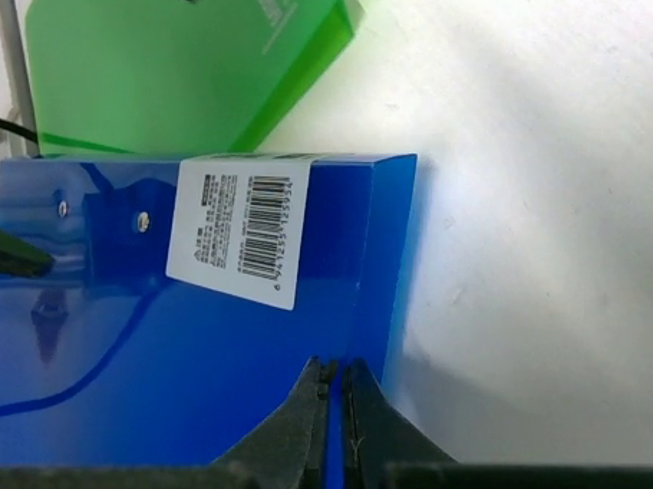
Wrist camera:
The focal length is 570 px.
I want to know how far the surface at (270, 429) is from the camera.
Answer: The camera is 9.5 centimetres from the surface at (270, 429).
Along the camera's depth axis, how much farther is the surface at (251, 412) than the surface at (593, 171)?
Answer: Something like 3.4 centimetres.
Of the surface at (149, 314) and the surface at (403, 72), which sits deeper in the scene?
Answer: The surface at (149, 314), it's more distant.
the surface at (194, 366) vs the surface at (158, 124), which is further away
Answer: I'd go with the surface at (158, 124).
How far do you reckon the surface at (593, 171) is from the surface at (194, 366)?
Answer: I get 13.2 centimetres.
